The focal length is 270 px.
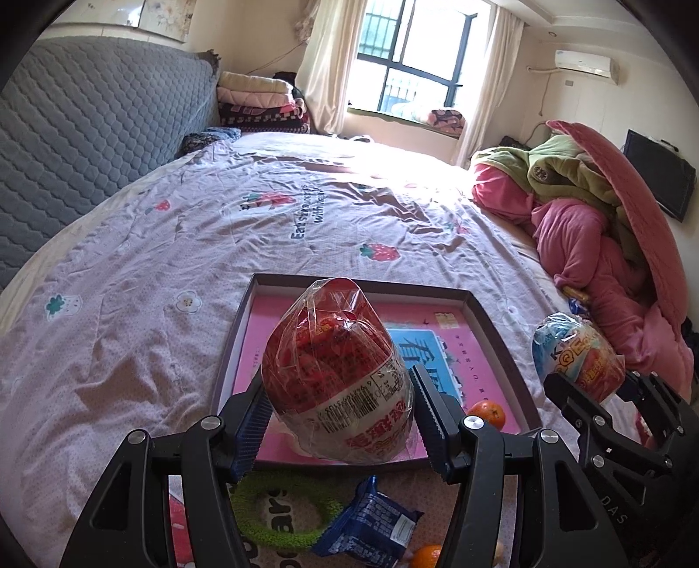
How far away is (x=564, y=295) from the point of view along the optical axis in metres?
0.503

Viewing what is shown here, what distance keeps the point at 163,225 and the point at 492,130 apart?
3.284 metres

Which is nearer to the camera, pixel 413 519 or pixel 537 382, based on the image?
pixel 413 519

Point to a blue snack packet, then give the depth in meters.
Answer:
(371, 524), 0.124 meters

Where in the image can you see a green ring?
(279, 511)

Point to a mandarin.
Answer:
(487, 413)

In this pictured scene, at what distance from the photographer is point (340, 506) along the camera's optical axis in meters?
0.148

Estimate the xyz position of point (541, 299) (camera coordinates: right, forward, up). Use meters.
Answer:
(0.375, 0.416, -0.001)

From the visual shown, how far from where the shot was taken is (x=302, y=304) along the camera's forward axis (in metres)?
0.101

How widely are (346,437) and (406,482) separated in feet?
0.510

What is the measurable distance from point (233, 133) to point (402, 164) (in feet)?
2.941

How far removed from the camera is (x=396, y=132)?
7.836 ft

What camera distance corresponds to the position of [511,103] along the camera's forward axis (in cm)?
206.4

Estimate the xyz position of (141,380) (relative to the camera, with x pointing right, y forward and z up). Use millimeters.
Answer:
(-201, 201, -79)

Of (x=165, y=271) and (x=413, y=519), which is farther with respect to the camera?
(x=165, y=271)

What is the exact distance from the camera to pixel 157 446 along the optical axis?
2.37 inches

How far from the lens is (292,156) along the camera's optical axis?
80.8cm

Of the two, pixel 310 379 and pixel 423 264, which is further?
pixel 423 264

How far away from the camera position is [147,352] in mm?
221

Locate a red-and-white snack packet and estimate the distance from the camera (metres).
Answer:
(338, 372), 0.084 metres
